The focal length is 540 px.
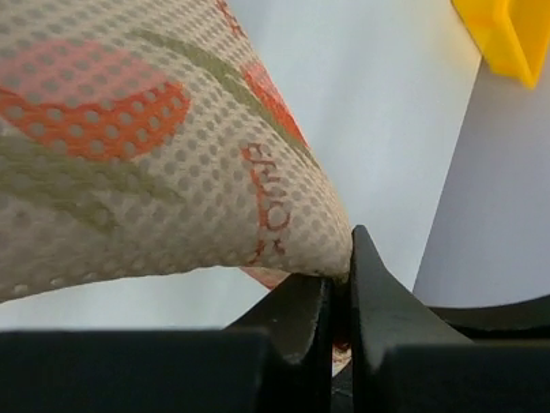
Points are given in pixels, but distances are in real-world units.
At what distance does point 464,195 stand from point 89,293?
0.58 m

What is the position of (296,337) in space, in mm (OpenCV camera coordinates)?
(3, 19, 79)

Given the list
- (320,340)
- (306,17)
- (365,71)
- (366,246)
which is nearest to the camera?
(320,340)

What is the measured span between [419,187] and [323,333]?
21.43 inches

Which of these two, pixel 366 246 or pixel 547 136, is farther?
pixel 547 136

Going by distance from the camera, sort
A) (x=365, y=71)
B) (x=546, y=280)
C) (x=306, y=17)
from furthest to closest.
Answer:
(x=546, y=280)
(x=365, y=71)
(x=306, y=17)

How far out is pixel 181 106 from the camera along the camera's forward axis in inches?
3.74

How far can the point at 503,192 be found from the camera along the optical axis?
2.301 ft

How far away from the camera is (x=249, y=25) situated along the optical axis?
0.31 metres

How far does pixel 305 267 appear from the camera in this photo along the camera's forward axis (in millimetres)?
109

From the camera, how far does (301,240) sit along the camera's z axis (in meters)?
0.11

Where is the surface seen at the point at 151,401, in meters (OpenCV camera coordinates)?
(-0.007, 0.012, 0.035)

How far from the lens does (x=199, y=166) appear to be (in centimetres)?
9.5

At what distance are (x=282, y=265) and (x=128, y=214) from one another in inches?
1.29

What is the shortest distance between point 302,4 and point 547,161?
0.48m

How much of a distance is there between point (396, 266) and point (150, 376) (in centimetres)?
60.0

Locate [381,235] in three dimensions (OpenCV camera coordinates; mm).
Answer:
(111, 30, 547)

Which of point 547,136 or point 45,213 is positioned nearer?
point 45,213

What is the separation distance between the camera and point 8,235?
8.0cm

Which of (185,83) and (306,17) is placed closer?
(185,83)

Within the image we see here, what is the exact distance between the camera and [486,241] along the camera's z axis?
2.329 ft

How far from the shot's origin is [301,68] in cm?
35.5

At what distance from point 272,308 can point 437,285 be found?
70.0 centimetres
